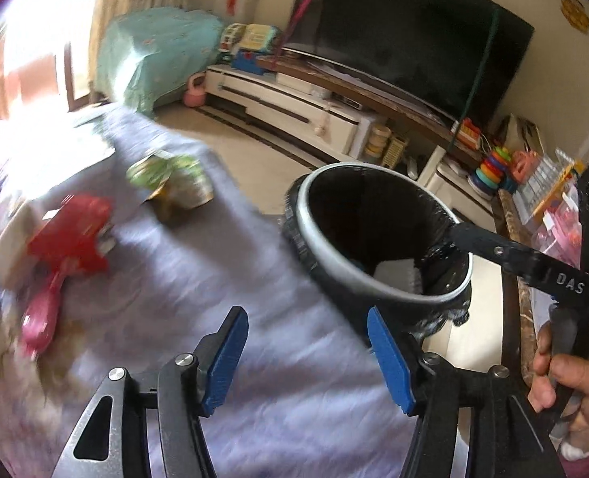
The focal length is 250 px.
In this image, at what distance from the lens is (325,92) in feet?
3.38

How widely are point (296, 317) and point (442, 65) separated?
118.9cm

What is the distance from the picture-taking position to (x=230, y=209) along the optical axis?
22.5 cm

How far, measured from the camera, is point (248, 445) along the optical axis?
3.94 inches

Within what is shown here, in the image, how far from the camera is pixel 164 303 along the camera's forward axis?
0.15 m

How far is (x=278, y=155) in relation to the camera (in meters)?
1.20

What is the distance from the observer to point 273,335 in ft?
0.48

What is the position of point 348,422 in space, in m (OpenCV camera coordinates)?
(0.031, 0.110, 0.119)

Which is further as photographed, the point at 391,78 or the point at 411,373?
the point at 391,78

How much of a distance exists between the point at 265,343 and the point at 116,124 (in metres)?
0.39

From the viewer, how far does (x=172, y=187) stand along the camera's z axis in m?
0.20

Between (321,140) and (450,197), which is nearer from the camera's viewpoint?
(450,197)

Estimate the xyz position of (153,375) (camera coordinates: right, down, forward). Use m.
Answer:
(-0.049, 0.046, 0.066)

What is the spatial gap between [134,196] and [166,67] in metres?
1.48

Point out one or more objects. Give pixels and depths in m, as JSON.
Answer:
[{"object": "cloth-covered table", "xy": [231, 294], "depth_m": 0.162}, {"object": "green wrapper", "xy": [171, 172], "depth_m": 0.212}]

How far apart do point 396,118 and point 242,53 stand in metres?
1.01

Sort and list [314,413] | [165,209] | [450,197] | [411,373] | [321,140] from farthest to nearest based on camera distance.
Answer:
1. [321,140]
2. [450,197]
3. [165,209]
4. [314,413]
5. [411,373]

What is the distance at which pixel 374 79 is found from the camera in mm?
985
